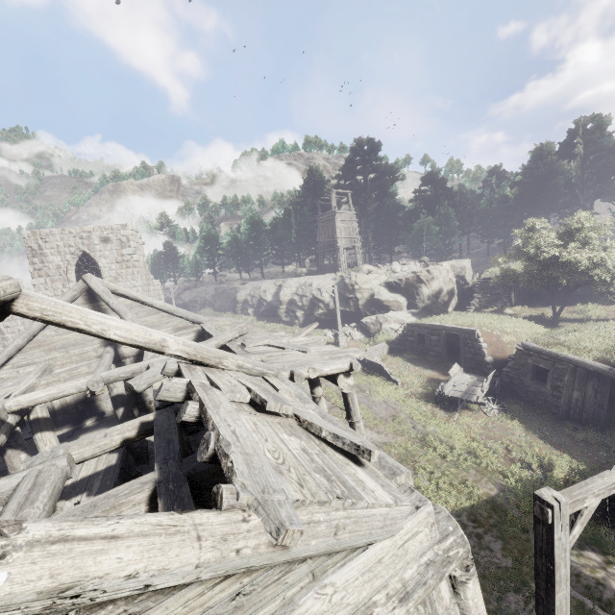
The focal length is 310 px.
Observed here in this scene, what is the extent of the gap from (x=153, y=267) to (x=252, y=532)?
82021mm

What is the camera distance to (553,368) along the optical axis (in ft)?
44.5

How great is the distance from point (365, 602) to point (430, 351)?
18932 millimetres

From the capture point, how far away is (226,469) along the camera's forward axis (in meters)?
2.74

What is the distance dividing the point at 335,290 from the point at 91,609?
22322 mm

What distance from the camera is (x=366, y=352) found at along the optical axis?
68.3ft

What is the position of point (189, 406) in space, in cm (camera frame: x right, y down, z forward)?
(-148, 125, 386)

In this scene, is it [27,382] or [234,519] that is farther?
[27,382]

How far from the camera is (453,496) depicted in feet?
30.6

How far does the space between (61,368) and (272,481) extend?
14181 millimetres

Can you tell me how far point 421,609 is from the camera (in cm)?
319

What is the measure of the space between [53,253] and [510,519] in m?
25.8

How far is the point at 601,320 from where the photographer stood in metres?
20.5

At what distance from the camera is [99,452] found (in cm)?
586

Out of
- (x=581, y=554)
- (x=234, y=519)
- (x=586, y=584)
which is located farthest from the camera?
(x=581, y=554)

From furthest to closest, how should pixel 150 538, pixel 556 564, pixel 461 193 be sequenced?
1. pixel 461 193
2. pixel 556 564
3. pixel 150 538

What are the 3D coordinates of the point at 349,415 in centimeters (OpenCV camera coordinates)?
(123, 318, 905)

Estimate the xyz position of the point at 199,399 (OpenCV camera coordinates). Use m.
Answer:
(-1.41, 1.20, 4.02)

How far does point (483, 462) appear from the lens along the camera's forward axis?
11.0 metres

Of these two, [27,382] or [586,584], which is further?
[27,382]

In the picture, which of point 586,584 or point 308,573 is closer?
point 308,573

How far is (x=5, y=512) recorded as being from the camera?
4.25 m

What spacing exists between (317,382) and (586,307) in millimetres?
23495
